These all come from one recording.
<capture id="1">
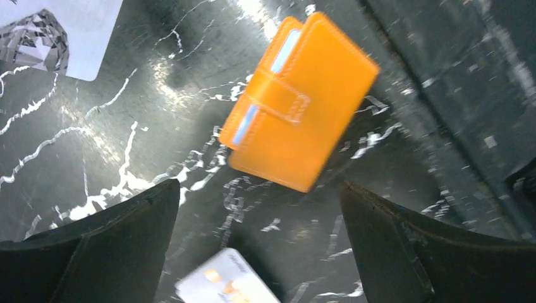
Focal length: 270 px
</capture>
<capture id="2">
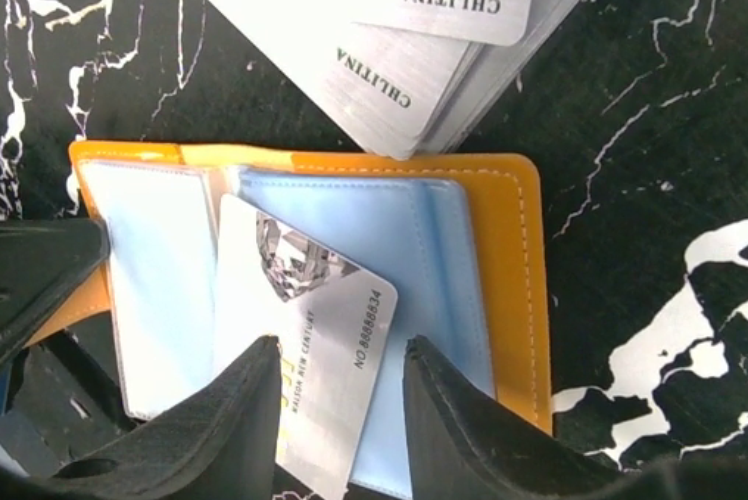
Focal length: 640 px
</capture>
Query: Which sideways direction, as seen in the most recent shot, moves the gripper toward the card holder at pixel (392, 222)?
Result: right
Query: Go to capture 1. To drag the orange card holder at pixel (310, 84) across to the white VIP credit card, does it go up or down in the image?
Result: down
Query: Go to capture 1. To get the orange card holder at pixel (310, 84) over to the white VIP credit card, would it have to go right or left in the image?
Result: left
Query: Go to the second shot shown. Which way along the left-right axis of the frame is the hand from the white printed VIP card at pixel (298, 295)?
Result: right
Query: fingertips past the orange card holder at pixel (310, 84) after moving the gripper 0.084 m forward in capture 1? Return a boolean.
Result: true
